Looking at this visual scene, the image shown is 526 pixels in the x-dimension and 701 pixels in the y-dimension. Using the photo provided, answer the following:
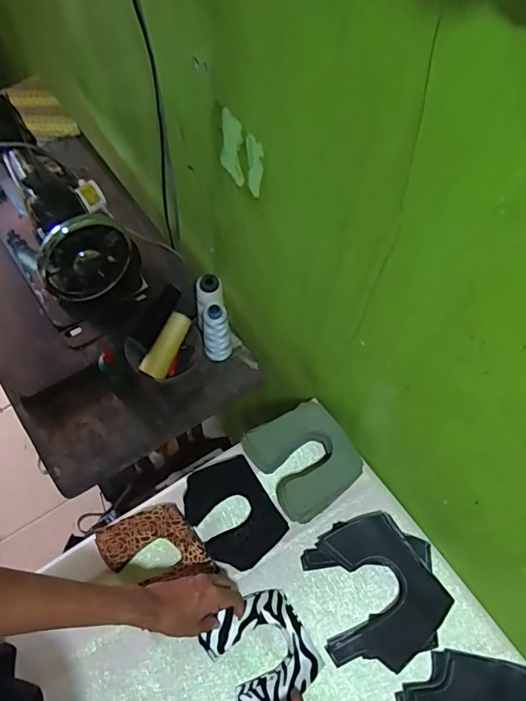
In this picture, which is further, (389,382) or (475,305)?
(389,382)

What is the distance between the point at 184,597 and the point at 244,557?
142mm

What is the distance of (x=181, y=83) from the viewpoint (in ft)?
2.34

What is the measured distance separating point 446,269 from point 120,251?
1.597 ft

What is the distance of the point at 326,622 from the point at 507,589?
9.12 inches

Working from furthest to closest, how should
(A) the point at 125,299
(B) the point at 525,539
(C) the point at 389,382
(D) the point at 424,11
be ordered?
(A) the point at 125,299 → (C) the point at 389,382 → (B) the point at 525,539 → (D) the point at 424,11

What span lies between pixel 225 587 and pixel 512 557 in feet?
1.12

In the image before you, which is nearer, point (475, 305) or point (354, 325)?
point (475, 305)

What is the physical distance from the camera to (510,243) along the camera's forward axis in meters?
0.38

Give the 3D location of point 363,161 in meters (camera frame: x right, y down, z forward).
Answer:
(0.086, -0.159, 0.488)

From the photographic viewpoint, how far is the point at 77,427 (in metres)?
0.77

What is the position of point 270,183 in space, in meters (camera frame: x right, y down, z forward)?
(0.005, -0.190, 0.645)

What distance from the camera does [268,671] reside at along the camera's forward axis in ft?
1.91

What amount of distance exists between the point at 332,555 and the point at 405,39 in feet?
1.87

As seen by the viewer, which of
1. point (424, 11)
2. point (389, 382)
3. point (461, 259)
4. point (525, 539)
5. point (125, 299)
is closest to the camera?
point (424, 11)

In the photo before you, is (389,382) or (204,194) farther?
(204,194)

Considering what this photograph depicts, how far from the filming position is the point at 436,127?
390 mm

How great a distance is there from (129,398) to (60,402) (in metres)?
0.11

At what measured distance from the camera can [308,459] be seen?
2.459ft

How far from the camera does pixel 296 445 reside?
74.4cm

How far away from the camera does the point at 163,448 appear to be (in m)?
1.42

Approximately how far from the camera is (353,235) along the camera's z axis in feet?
1.78

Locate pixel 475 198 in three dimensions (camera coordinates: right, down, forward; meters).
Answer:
(0.150, -0.101, 0.395)
